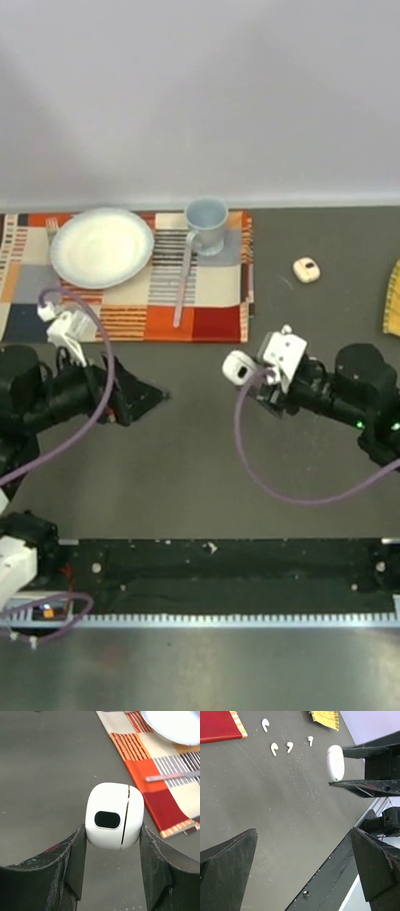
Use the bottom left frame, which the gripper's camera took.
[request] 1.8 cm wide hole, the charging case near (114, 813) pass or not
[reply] no
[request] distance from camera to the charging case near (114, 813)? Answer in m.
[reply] roughly 0.127 m
